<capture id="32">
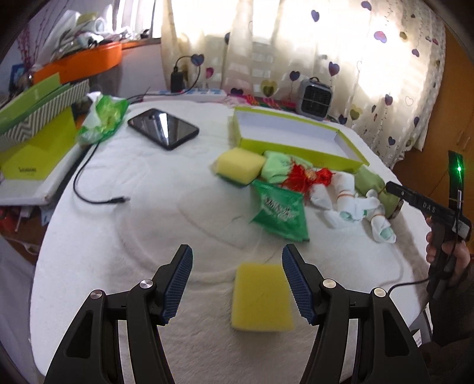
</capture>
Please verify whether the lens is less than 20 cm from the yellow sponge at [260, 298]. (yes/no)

Yes.

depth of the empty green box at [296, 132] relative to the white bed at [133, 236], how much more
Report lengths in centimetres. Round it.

22 cm.

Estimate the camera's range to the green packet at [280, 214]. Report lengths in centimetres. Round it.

21 cm.

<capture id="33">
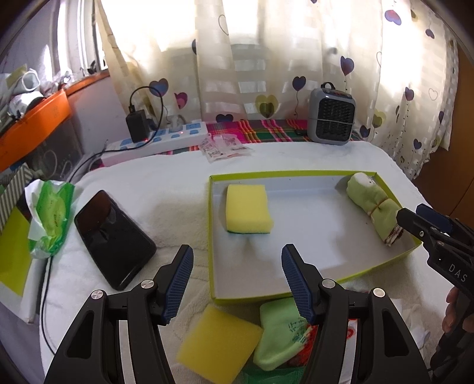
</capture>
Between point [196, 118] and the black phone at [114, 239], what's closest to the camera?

The black phone at [114, 239].

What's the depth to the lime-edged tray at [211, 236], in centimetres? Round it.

18 cm.

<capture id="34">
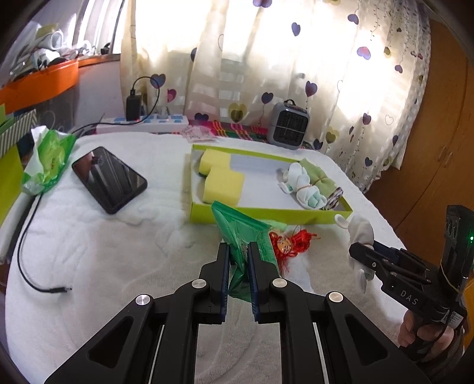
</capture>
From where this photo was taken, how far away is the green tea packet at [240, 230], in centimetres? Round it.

13 cm.

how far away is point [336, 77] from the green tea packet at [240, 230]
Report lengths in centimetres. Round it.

65 cm.

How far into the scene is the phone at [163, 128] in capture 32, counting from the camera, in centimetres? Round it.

30 cm.

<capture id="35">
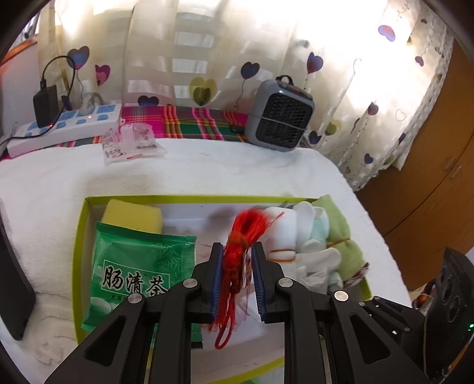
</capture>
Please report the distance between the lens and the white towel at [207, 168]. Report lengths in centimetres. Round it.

24 cm.

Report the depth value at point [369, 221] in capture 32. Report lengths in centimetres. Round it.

24 cm.

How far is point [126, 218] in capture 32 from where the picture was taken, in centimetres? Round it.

18 cm.

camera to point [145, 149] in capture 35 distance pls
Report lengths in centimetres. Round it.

21 cm.

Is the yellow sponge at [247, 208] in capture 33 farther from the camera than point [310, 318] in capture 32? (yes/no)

Yes.

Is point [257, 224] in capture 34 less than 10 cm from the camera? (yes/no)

No.

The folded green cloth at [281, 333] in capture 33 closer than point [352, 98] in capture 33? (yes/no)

Yes.

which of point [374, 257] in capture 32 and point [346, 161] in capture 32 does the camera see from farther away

Point [346, 161] in capture 32.

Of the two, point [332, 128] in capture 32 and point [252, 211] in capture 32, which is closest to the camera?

Point [252, 211] in capture 32.

